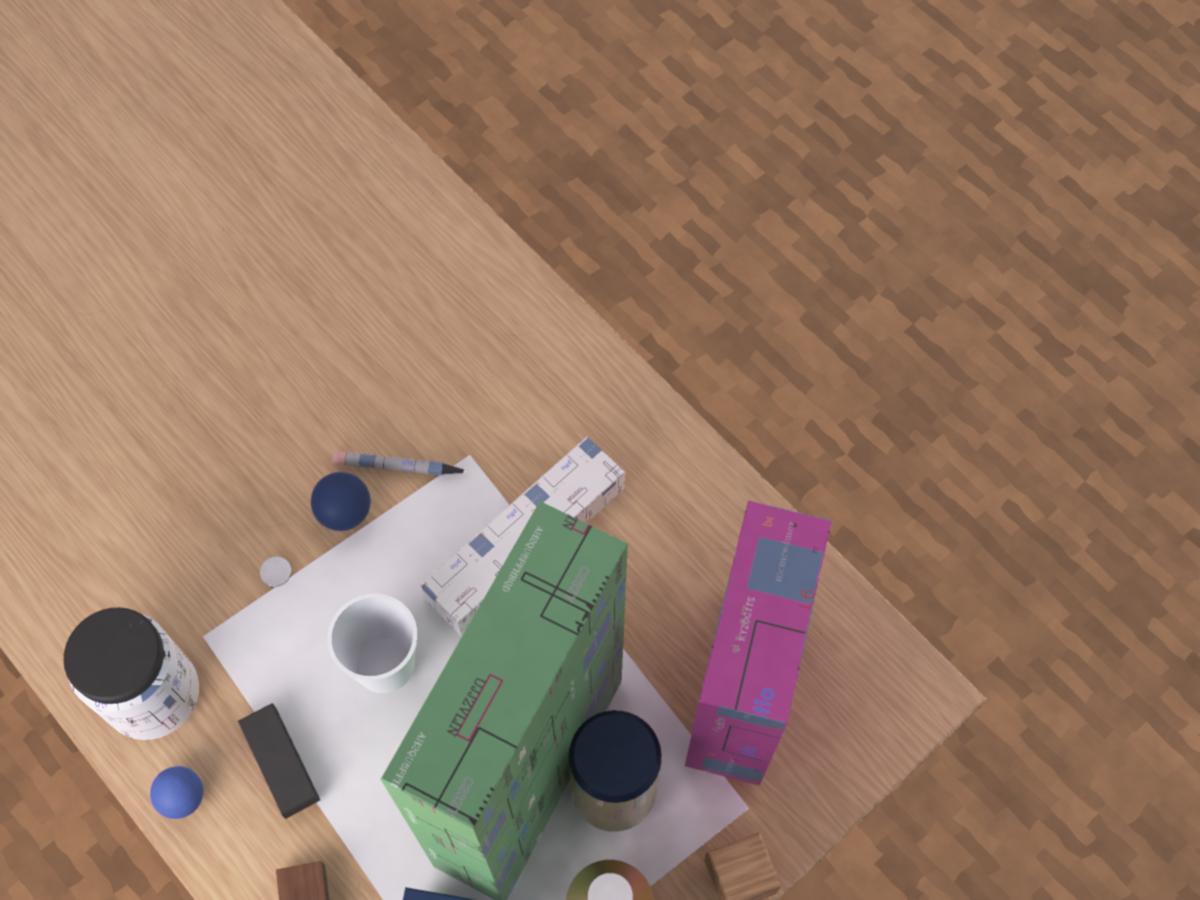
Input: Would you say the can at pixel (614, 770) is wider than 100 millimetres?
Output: no
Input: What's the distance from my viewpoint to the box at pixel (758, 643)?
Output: 1082 millimetres
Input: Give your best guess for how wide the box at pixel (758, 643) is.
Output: 60 millimetres
